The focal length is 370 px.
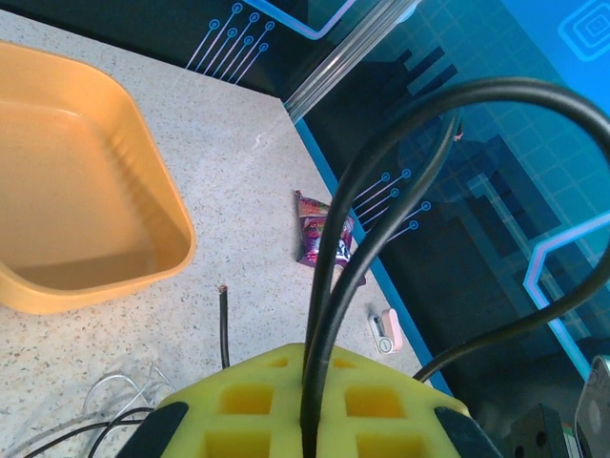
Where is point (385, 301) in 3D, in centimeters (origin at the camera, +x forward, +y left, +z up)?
(67.0, -14.5, -13.1)

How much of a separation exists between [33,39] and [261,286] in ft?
1.295

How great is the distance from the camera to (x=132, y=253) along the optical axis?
1.216 ft

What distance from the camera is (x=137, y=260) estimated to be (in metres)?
0.370

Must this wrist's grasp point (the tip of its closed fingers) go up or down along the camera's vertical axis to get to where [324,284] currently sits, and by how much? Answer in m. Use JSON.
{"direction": "up", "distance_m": 0.024}

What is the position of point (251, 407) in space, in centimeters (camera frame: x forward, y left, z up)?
(7.3, 1.1, -3.6)

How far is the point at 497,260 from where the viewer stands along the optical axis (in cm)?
62.3

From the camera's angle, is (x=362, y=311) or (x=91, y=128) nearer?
(x=91, y=128)

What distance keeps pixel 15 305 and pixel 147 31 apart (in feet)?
1.417

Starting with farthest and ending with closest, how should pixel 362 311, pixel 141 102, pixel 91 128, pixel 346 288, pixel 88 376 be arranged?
pixel 362 311 > pixel 141 102 > pixel 91 128 > pixel 88 376 > pixel 346 288

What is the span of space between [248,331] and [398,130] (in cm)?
39.8

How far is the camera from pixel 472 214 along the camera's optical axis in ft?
2.109

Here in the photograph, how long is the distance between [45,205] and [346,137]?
22.85 inches

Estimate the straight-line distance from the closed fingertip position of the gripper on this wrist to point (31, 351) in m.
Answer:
0.284

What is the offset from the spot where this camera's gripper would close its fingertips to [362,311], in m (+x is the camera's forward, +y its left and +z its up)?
(0.509, -0.092, -0.100)

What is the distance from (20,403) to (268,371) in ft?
0.922

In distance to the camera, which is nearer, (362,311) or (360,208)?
(362,311)

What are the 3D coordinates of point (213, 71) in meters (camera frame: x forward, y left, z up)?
(0.654, 0.163, 0.279)

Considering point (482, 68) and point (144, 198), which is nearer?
point (144, 198)

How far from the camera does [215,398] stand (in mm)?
65

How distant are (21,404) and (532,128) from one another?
2.309ft

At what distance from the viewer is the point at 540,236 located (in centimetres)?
58.2

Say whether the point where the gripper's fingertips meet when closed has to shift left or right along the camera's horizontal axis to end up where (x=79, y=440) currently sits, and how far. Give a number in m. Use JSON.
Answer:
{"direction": "left", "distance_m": 0.167}

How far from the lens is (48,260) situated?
0.314m

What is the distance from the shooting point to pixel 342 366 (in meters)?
0.078

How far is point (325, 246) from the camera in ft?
0.215

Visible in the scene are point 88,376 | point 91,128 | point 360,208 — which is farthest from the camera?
point 360,208
